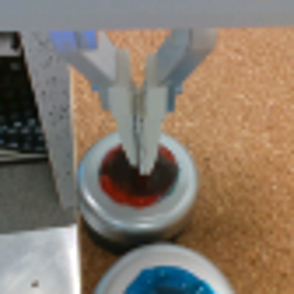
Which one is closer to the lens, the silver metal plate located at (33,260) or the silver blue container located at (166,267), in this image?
The silver blue container.

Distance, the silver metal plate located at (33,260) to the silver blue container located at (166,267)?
54.0 centimeters.

